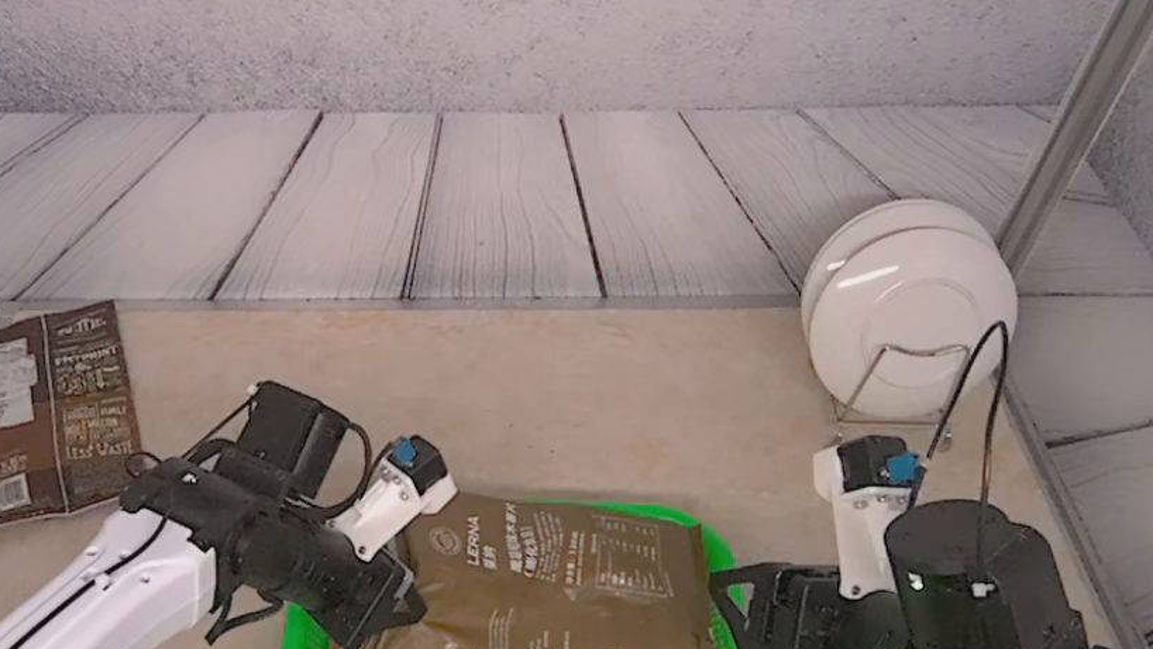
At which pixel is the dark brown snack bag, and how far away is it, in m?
(59, 370), 1.155 m
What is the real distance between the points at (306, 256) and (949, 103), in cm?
69.2
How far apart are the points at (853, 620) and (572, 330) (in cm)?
66.3
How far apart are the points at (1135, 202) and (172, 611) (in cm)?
97.4
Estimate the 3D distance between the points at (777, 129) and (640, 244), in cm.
19.3
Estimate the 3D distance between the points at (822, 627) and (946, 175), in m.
0.727
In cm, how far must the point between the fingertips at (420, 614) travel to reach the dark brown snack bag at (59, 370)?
55.3
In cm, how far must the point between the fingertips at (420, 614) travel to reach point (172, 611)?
28.9
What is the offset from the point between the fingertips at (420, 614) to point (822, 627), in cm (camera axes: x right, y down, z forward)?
22.8, -3.9, -21.1
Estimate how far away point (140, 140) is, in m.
1.101
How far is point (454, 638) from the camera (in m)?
0.811
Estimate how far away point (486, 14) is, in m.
0.996
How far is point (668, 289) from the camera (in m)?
1.263
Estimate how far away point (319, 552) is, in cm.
70.6
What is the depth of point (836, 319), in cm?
104.5
